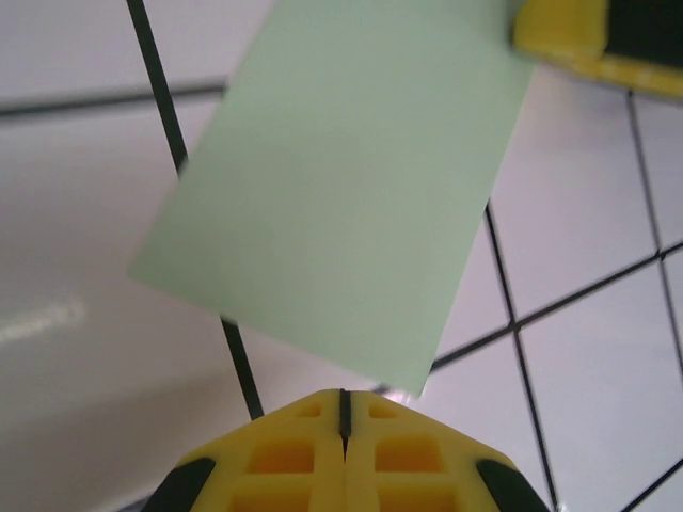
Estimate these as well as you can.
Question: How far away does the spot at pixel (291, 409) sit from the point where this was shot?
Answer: roughly 8.1 cm

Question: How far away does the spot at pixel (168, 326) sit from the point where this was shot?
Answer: roughly 11.0 cm

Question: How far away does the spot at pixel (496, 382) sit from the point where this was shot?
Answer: roughly 15.6 cm

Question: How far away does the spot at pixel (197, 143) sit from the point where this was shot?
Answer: roughly 11.4 cm

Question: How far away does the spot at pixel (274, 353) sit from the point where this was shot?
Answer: roughly 12.2 cm

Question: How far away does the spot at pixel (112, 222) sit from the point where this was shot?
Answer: roughly 10.5 cm

